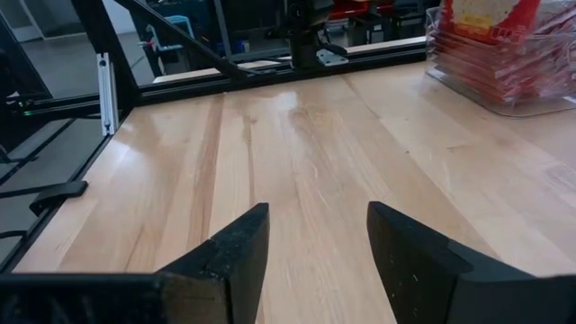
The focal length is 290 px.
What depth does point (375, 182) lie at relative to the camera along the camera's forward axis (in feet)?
1.024

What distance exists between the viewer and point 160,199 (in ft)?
1.081

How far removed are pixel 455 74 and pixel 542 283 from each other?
0.497 m

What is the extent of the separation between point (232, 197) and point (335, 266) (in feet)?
0.451

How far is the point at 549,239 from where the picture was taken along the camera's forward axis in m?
0.231

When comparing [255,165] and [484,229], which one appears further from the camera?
[255,165]

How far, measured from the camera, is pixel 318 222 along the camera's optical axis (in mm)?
275

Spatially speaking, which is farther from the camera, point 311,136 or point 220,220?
point 311,136

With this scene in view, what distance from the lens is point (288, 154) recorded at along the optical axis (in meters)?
0.376

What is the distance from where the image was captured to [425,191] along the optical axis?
0.958ft

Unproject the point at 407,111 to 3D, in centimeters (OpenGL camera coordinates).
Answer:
(17.3, 7.8, -43.2)

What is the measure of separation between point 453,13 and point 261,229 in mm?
499

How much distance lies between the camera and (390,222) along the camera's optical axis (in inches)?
3.41

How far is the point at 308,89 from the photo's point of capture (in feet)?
1.792

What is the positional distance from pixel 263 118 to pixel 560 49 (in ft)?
1.299

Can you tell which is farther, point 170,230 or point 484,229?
point 170,230

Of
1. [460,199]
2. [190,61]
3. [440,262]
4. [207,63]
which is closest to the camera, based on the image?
[440,262]

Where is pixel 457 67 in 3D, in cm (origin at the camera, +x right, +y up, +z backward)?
(25.8, 15.0, -44.8)

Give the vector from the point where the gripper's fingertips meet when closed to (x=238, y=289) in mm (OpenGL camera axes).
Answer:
(-22, -10, 43)

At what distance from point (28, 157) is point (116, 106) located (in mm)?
2399

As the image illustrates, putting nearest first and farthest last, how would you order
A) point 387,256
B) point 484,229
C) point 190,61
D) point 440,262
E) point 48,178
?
point 440,262 → point 387,256 → point 484,229 → point 48,178 → point 190,61

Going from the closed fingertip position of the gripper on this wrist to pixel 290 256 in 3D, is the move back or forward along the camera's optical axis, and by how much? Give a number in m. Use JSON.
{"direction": "forward", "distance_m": 0.139}

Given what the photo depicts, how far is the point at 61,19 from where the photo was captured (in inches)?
184.54

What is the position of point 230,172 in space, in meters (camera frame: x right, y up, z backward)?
(-0.072, -0.010, -0.357)

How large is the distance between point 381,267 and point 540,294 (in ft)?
0.182

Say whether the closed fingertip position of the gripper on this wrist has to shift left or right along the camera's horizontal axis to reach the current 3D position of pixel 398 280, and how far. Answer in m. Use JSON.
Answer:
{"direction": "right", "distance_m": 0.020}

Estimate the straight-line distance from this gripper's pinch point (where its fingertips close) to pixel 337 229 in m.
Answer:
0.165
